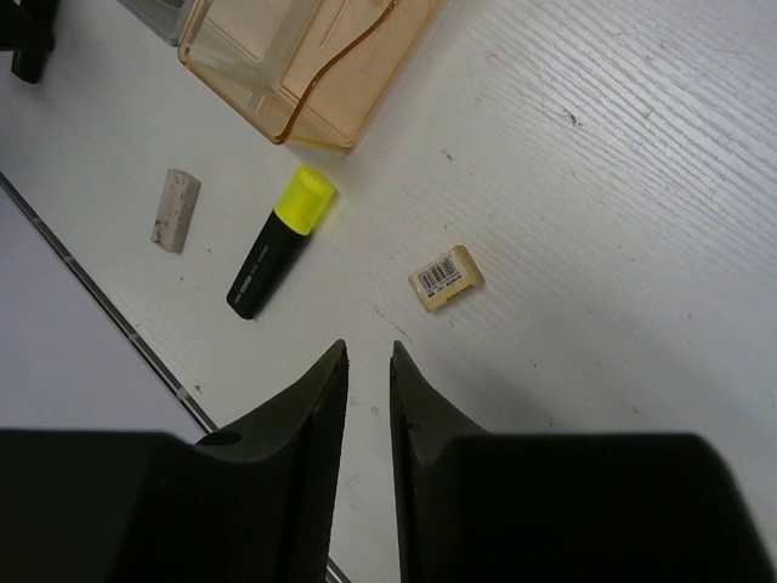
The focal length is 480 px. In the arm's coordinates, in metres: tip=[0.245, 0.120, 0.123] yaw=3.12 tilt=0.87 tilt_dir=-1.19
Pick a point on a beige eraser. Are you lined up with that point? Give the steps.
Beige eraser: at (452, 273)
Spot straight below the gripper: (468, 310)
Gap right in the picture: about -0.005 m
Gap up in the picture: about 0.019 m
Picture right, in the arm's axes = (cos(yaw), sin(yaw)) = (cos(3.12), sin(3.12)) = (-1.000, 0.022)
Picture up, in the arm's axes = (-sin(yaw), cos(yaw)) = (-0.022, -1.000)
Move = gap right * picture right + gap up * picture up = -0.005 * (-1.000, 0.022) + 0.019 * (-0.022, -1.000) = (0.005, -0.019) m
Goal = tip + move = (0.245, 0.120) + (0.005, -0.019) = (0.250, 0.101) m
Distance to move = sqrt(0.005^2 + (-0.019)^2) = 0.01965 m
Lined up (within 0.02 m)? 0.01965 < 0.02, so yes
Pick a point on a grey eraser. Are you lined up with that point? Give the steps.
Grey eraser: at (182, 187)
Spot straight below the gripper: (468, 310)
Gap right in the picture: about -0.194 m
Gap up in the picture: about 0.071 m
Picture right, in the arm's axes = (cos(yaw), sin(yaw)) = (cos(3.12), sin(3.12)) = (-1.000, 0.022)
Picture up, in the arm's axes = (-sin(yaw), cos(yaw)) = (-0.022, -1.000)
Move = gap right * picture right + gap up * picture up = -0.194 * (-1.000, 0.022) + 0.071 * (-0.022, -1.000) = (0.192, -0.075) m
Goal = tip + move = (0.245, 0.120) + (0.192, -0.075) = (0.437, 0.045) m
Distance to move = sqrt(0.192^2 + (-0.075)^2) = 0.206 m
Lined up (within 0.02 m)? 0.206 >= 0.02, so no
